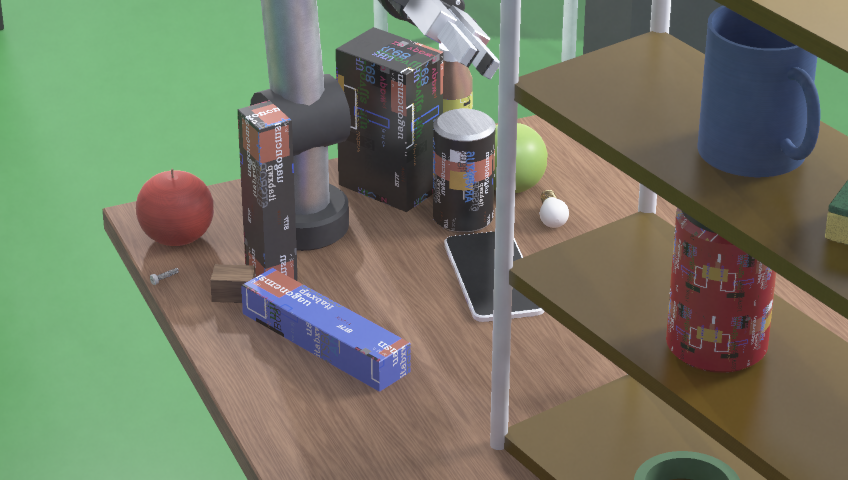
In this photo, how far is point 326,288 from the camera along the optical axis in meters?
2.20

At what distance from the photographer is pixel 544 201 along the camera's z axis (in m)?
2.30

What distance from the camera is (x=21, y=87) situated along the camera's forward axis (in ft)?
13.65

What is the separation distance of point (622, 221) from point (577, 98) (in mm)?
220

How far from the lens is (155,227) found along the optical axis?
2224 mm

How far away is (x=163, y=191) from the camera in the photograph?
222.0 cm

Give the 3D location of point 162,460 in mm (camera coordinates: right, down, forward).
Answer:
(-394, 332, 3180)

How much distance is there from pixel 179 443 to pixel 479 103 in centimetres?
116.8

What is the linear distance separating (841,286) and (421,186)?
34.50 inches

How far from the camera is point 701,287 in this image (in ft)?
5.54

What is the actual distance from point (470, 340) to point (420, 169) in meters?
0.27

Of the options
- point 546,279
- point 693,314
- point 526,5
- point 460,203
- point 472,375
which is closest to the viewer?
point 693,314

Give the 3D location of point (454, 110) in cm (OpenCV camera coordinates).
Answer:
(3.3, -13.9, 226.5)

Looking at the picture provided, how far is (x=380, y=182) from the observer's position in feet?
7.63

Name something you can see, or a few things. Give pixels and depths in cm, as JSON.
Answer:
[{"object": "bulb", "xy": [553, 210], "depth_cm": 227.5}, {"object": "mug", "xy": [756, 99], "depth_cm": 160.0}]

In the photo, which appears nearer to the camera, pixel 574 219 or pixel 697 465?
pixel 697 465

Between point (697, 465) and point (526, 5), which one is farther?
point (526, 5)

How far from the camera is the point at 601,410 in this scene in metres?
2.00
